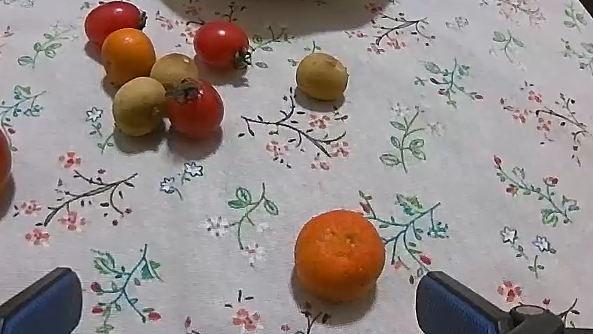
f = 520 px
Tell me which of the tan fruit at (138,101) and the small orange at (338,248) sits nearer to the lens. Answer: The small orange, by the look of it.
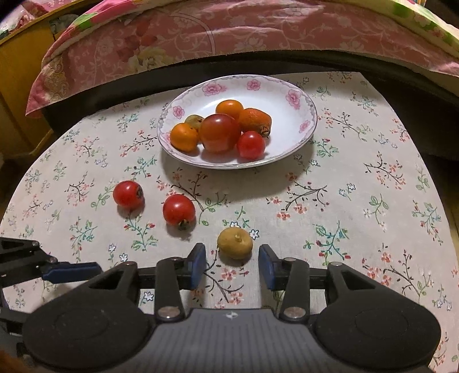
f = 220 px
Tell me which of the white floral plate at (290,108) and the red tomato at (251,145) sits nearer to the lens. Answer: The red tomato, by the look of it.
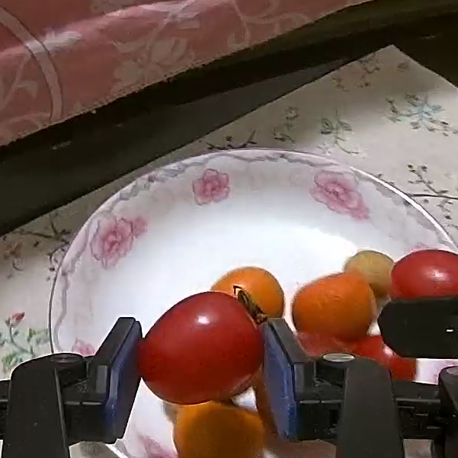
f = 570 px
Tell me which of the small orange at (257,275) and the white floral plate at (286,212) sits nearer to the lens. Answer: The small orange, by the look of it.
